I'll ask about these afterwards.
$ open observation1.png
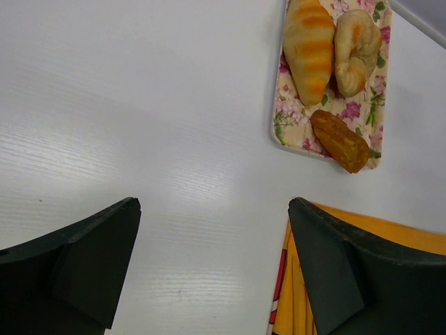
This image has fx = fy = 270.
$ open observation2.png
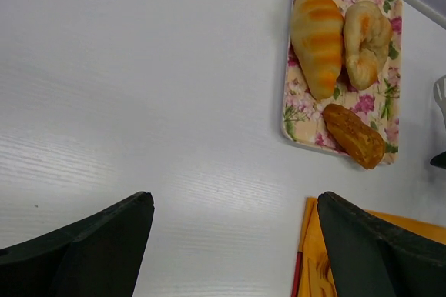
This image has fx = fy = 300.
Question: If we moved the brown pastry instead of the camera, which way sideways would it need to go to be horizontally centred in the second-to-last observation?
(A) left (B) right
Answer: (A) left

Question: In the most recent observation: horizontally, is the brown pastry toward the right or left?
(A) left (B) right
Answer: (B) right

